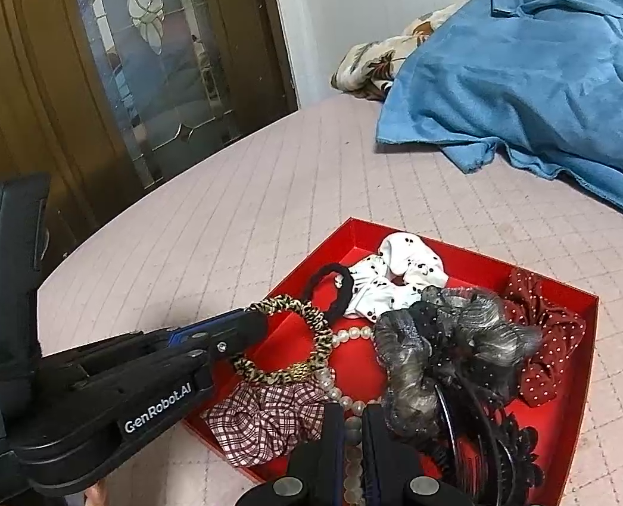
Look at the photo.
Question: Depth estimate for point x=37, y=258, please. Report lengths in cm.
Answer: 9.2 centimetres

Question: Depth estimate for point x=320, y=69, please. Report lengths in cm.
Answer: 115.7 centimetres

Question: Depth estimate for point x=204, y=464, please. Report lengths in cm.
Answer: 20.8 centimetres

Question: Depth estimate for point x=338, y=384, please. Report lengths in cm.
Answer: 24.0 centimetres

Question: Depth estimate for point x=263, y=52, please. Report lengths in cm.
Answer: 105.5 centimetres

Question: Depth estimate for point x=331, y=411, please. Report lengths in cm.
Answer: 10.9 centimetres

